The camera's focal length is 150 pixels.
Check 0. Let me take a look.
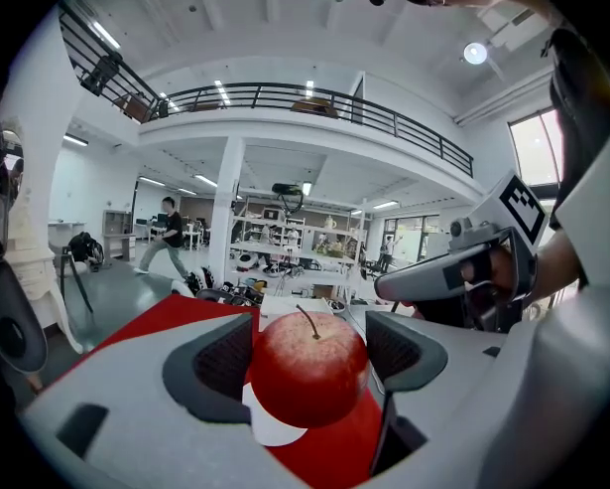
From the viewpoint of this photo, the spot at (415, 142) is 2.26 m away.
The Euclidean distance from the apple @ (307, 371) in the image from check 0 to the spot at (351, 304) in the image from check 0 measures 2.69 m.
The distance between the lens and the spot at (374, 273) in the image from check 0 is 5.11 m.
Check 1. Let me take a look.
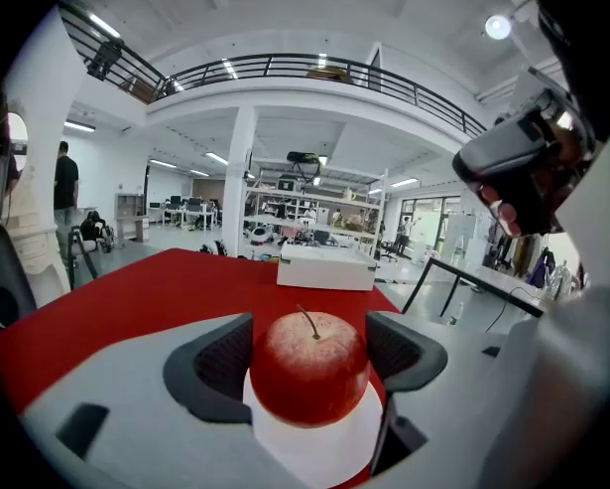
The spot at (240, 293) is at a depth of 0.30 m.
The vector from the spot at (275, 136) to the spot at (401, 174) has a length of 3.55 m.
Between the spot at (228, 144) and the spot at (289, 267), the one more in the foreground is the spot at (289, 267).
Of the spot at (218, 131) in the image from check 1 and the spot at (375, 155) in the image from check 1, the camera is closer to the spot at (218, 131) in the image from check 1.
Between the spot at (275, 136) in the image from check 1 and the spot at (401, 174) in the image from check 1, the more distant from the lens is the spot at (401, 174) in the image from check 1.
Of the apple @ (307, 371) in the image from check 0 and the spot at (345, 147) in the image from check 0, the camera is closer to the apple @ (307, 371) in the image from check 0.
